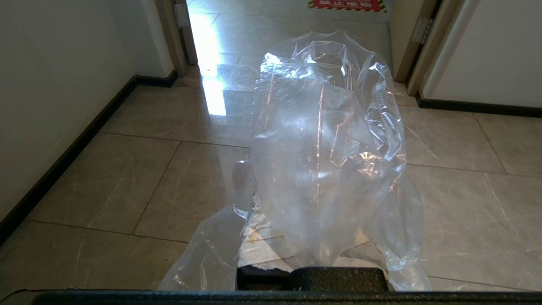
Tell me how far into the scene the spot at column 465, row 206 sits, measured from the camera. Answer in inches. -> 35.1 in
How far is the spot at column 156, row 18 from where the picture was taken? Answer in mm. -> 1191 mm
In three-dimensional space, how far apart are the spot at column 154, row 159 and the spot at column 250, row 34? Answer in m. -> 1.163 m
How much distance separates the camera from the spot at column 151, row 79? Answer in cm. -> 135.4 cm
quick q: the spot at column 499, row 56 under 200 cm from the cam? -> Yes
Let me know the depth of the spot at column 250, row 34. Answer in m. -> 1.810 m
